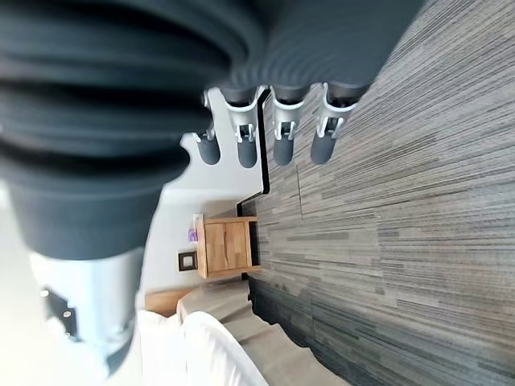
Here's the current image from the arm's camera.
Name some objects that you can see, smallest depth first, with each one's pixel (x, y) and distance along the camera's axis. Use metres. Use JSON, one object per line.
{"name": "bed with white bedding", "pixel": [214, 336], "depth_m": 0.917}
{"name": "wooden nightstand", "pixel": [224, 244], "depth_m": 1.606}
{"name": "small purple object", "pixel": [192, 234], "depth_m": 1.730}
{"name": "dark picture frame", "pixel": [181, 256], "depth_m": 1.771}

